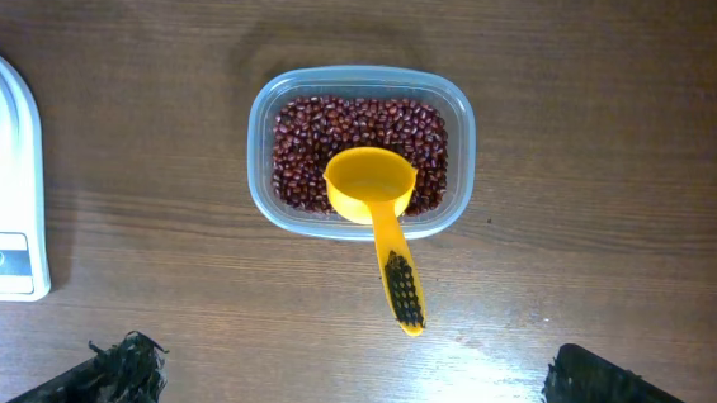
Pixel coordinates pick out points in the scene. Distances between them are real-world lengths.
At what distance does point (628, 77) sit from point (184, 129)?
1.292ft

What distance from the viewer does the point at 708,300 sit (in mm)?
370

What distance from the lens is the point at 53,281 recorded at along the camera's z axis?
1.205ft

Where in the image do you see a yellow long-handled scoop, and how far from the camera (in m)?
[372,185], 0.292 m

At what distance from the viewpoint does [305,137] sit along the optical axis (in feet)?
1.050

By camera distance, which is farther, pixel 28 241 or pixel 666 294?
pixel 666 294

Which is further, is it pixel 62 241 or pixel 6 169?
pixel 62 241

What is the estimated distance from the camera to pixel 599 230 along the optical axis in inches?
14.47

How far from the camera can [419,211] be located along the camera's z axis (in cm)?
32.1

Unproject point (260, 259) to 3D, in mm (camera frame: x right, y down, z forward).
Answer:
(-87, 52, 367)

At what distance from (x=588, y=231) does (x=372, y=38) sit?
0.843ft

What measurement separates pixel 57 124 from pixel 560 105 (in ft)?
1.455

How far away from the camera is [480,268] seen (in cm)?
36.8

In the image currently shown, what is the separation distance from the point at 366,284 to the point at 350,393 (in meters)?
0.103

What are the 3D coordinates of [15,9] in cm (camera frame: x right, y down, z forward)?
(-29.7, -16.7, 35.8)

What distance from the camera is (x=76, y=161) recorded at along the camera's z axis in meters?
0.363

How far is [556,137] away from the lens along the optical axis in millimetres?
364
